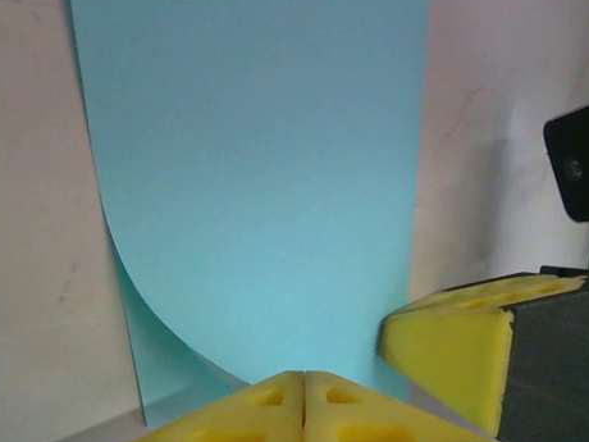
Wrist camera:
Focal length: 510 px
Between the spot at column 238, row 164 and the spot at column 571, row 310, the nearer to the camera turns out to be the spot at column 238, row 164.
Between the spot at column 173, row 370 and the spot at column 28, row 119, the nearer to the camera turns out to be the spot at column 28, row 119.
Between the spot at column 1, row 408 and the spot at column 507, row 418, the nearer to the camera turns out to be the spot at column 1, row 408.
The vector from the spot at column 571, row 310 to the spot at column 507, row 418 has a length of 3 cm.
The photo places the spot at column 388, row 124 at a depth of 14 cm.
